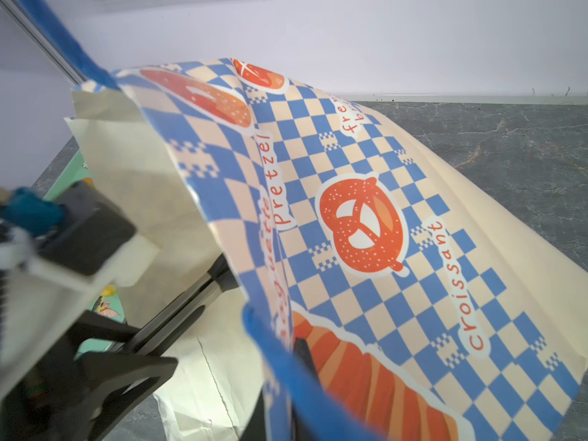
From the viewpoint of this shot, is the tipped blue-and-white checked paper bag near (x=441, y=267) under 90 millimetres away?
No.
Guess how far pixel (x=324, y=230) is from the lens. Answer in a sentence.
That's 170 millimetres.
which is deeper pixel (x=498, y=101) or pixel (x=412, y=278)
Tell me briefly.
Pixel (x=498, y=101).
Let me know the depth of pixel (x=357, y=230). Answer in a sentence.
The camera is 177 millimetres from pixel (x=357, y=230).
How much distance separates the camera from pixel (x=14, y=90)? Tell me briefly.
542 millimetres.
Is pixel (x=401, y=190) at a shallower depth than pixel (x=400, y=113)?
Yes.
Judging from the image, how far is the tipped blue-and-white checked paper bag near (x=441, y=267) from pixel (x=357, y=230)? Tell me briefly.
Straight line: 64 millimetres.
